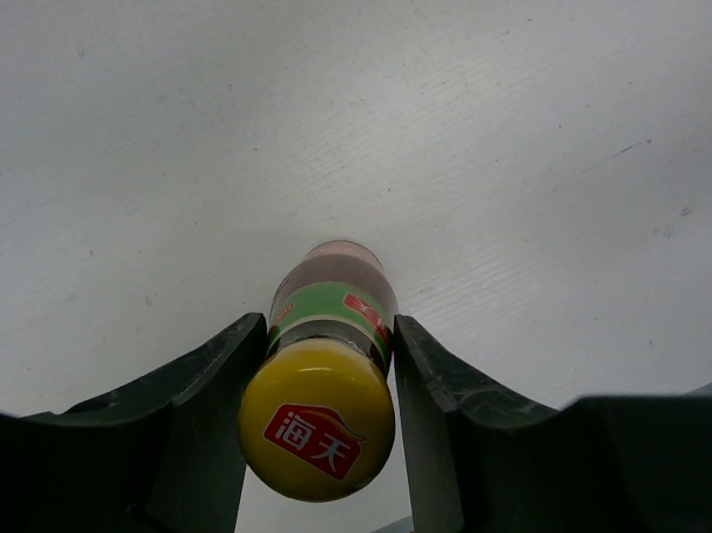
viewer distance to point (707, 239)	0.28 meters
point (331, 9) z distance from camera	0.26 meters
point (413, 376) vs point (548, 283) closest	Point (413, 376)
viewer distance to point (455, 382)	0.09 meters
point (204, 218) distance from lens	0.27 meters
